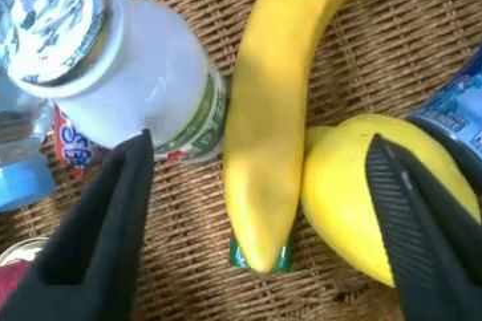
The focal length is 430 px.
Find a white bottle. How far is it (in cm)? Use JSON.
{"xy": [92, 47], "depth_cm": 10.6}
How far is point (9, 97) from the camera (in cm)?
21.3
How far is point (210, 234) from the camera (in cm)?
23.7
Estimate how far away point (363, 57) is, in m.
0.228
